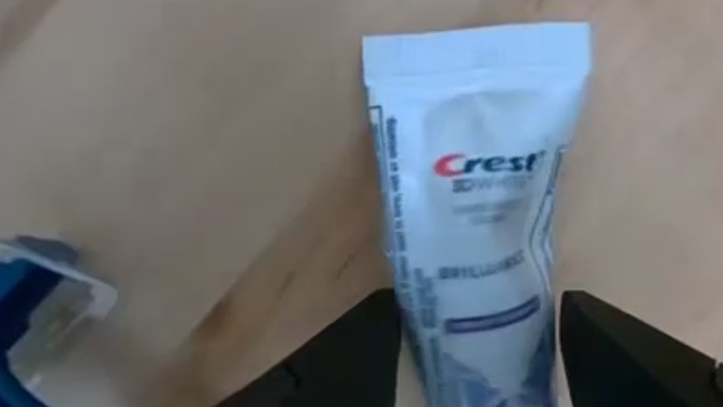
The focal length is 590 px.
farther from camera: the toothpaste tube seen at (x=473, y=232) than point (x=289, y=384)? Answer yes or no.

yes

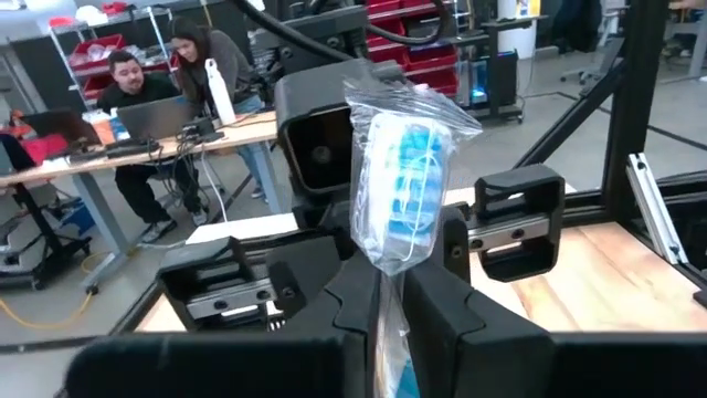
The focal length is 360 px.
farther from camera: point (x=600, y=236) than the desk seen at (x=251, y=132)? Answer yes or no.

no

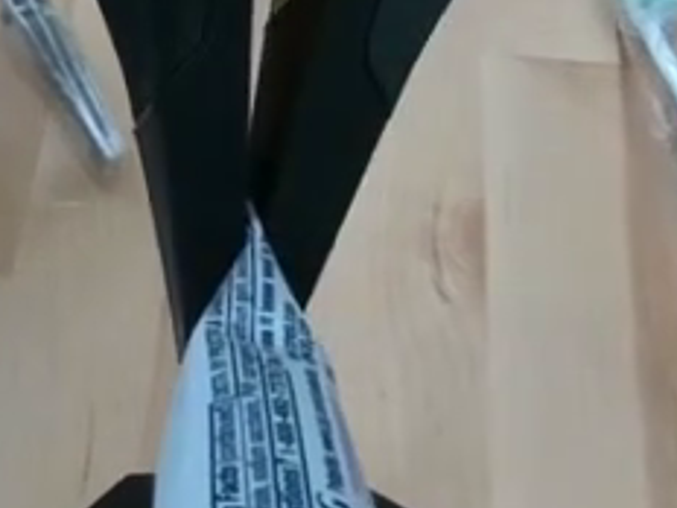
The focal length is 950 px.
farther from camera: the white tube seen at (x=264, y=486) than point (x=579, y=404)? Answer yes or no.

no

